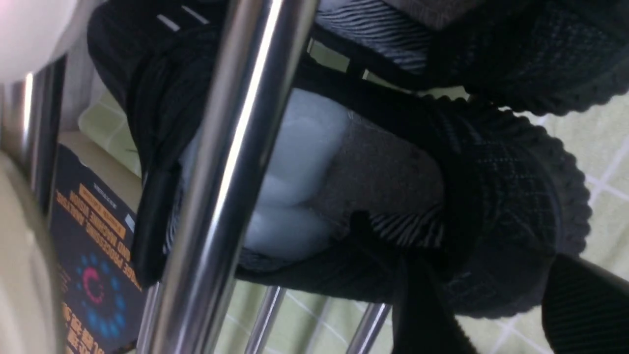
nearer the camera? the point at (128, 161) or the shelf bar @ (221, 162)
The shelf bar @ (221, 162)
nearer the camera? the point at (604, 186) or the point at (110, 270)
The point at (604, 186)
nearer the camera? the point at (566, 332) or the point at (328, 24)
The point at (566, 332)
nearer the camera? the point at (609, 321) or the point at (115, 283)
The point at (609, 321)
